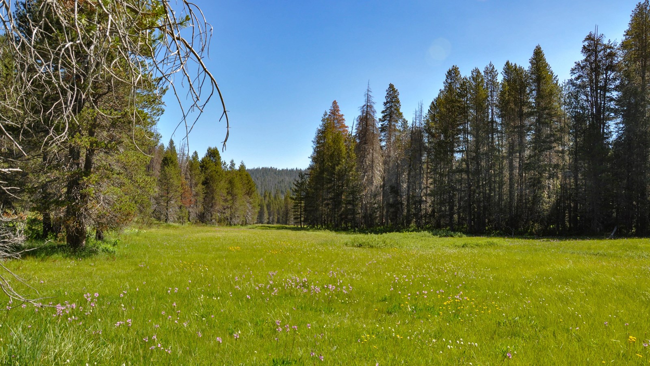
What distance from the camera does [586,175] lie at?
97.0 feet

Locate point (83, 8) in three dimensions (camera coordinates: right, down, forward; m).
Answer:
(-2.15, -1.56, 2.59)

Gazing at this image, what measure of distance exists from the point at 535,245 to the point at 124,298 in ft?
74.0

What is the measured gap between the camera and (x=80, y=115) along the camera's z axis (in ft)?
37.7

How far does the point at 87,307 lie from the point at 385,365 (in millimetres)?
5271

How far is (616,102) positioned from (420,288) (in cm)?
3540

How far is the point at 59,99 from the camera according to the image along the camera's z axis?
68.1 inches

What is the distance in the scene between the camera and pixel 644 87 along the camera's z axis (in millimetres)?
26719

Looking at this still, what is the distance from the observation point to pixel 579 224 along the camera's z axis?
32031 millimetres

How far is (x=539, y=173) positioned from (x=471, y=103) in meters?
11.7

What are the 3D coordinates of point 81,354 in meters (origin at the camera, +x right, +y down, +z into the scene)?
(-2.76, 1.95, 3.29)

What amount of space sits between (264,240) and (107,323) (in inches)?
691

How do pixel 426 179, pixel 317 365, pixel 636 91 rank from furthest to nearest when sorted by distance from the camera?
1. pixel 426 179
2. pixel 636 91
3. pixel 317 365

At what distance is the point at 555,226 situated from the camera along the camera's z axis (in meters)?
33.8

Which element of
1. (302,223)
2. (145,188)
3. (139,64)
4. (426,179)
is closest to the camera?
(139,64)

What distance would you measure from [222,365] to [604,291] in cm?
852

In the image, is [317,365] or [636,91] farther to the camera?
[636,91]

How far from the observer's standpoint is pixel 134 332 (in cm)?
417

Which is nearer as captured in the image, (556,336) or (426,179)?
(556,336)

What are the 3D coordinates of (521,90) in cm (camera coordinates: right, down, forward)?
(2476, -1168, 3650)

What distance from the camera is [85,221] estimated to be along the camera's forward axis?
40.2 feet

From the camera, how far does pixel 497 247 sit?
720 inches

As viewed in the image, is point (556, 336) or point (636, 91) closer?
point (556, 336)
